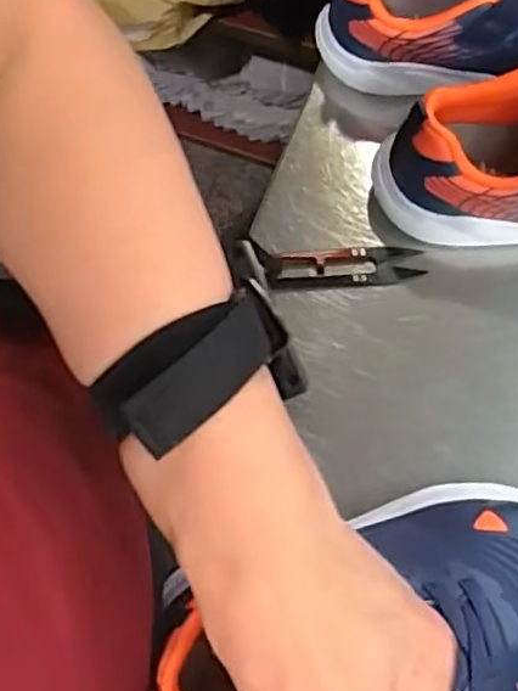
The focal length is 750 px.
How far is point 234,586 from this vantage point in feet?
0.86

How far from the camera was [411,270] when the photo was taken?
459mm

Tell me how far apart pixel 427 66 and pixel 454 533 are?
0.27 meters

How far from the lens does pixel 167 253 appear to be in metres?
0.25

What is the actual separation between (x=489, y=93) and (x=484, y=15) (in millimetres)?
43

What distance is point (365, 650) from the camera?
26.4 cm

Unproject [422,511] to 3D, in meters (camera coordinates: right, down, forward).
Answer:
(0.083, 0.080, 0.400)

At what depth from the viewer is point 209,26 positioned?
2.774 feet

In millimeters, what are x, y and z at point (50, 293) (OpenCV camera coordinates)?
(-71, -19, 255)

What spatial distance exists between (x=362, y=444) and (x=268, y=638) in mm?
190

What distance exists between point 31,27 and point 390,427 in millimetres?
298

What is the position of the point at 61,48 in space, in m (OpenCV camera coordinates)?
(-0.066, -0.099, 0.236)

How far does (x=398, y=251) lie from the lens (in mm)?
462

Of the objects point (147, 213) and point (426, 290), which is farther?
point (426, 290)

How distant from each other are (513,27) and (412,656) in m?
0.33

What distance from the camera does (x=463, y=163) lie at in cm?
38.5

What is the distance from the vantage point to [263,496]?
25.6 centimetres

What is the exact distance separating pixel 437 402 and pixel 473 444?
30 millimetres

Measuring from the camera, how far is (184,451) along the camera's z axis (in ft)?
0.82

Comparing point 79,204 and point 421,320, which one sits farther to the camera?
point 421,320
